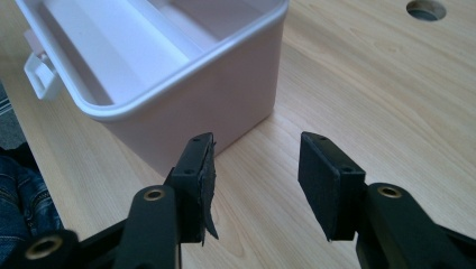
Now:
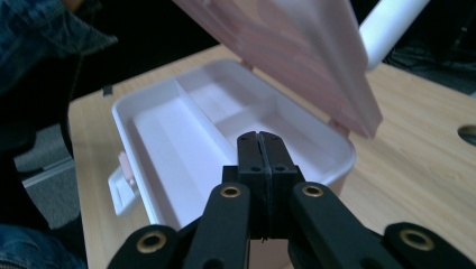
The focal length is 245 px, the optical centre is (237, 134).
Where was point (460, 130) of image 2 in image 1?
[409, 6]
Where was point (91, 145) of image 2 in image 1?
[16, 56]
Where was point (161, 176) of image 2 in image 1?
[85, 58]
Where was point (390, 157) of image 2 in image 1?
[339, 37]
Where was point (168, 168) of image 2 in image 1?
[93, 49]
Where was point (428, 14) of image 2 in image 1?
out of view
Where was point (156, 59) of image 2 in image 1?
out of view
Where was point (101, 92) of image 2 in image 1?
out of view
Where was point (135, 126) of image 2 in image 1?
[48, 10]
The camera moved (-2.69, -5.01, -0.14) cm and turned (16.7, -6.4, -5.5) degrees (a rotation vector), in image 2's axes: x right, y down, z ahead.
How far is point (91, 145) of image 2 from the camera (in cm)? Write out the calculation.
In image 1: (16, 56)
Lens distortion: small
Corrected for the turn = (16, 56) rotated by (-16.7, 6.4, 5.5) degrees = (75, 116)
Disparity in y = 116 - 145 = -29 px
Pixels from centre = 116 - 134 = -18 px
Depth = (focal length · move down - pixels from centre · move ahead) / disparity = (245 · (-5.01) - (-18) · (-0.14)) / (-29) = (-1227.45 - 2.52) / (-29) = -1229.97 / (-29) = 42.4 cm
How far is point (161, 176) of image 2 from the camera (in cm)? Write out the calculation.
In image 1: (85, 58)
Lens distortion: small
Corrected for the turn = (85, 58) rotated by (-16.7, 6.4, 5.5) degrees = (131, 122)
Disparity in y = 122 - 176 = -54 px
Pixels from centre = 122 - 134 = -12 px
Depth = (focal length · move down - pixels from centre · move ahead) / disparity = (245 · (-5.01) - (-12) · (-0.14)) / (-54) = (-1227.45 - 1.68) / (-54) = -1229.13 / (-54) = 22.8 cm
